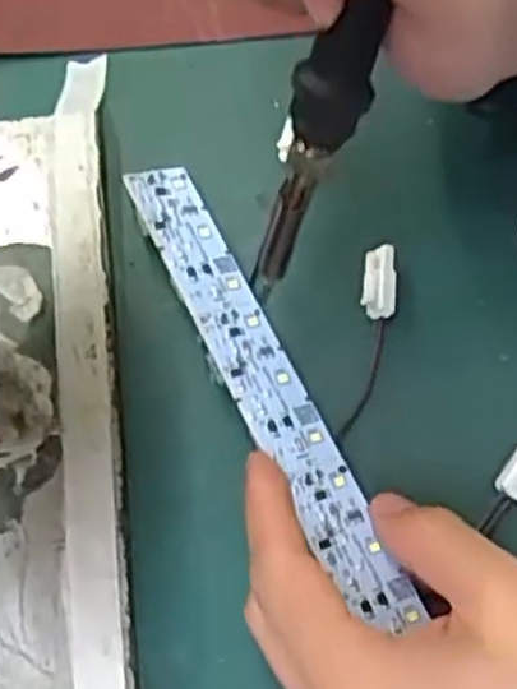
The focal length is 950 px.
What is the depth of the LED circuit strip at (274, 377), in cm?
31.3
